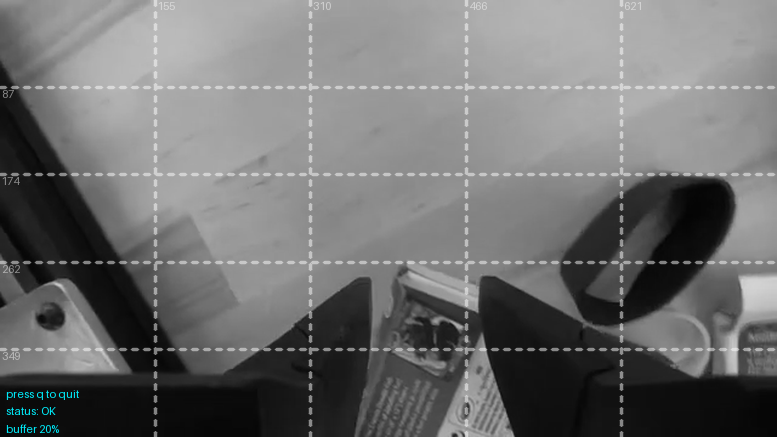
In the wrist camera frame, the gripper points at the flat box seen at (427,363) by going down.
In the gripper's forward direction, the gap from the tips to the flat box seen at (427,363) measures 0.5 inches.
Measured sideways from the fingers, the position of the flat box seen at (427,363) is 0.1 inches right.
